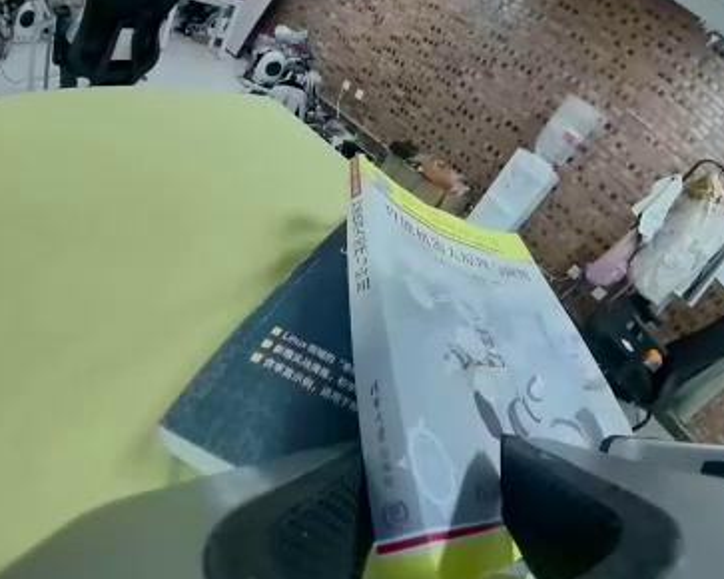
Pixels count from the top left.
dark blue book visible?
yep

